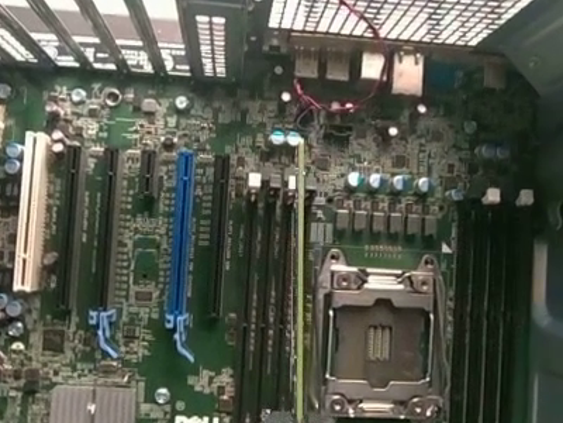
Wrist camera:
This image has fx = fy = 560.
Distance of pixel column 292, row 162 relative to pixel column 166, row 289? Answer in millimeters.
roughly 102 mm
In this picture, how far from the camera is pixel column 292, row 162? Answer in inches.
Around 12.7 in.
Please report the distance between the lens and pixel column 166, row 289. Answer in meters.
Its depth is about 0.311 m.
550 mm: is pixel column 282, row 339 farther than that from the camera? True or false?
false
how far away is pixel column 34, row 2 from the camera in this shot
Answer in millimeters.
That's 223 mm.
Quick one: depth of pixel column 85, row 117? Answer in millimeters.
About 314 mm.
